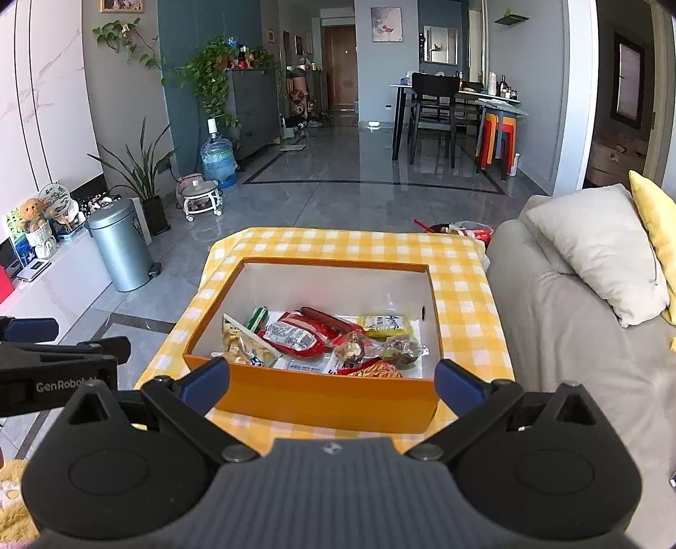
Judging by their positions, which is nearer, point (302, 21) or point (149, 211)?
point (149, 211)

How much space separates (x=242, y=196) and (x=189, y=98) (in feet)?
3.376

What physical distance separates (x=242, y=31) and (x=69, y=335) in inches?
134.51

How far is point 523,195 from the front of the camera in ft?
7.213

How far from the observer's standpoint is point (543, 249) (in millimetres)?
738

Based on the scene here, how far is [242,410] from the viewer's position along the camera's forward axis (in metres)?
0.378

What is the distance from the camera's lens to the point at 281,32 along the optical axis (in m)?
3.687

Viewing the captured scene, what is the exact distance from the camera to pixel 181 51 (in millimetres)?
1865

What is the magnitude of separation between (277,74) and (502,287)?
3.867 m

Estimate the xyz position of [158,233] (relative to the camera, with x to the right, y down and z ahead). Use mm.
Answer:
(-1133, -265, 1780)

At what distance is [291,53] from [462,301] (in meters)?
5.116

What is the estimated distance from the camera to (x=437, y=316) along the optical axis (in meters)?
0.377

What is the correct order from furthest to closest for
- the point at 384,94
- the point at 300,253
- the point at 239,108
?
the point at 384,94
the point at 239,108
the point at 300,253

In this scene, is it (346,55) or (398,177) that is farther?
(346,55)

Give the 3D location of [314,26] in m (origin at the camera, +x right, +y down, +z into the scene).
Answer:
(-0.404, -4.458, 4.445)

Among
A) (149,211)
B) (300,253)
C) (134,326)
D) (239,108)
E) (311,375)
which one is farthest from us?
(239,108)

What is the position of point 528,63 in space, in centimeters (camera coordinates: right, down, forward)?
(167.0, -186.3, 196.0)

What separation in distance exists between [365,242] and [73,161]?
1.668m

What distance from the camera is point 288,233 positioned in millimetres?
803

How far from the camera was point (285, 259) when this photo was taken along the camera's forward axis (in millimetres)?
495

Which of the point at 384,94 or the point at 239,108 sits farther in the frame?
the point at 384,94

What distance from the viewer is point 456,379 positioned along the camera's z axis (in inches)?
4.11

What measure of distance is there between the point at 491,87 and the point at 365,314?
310.1 cm
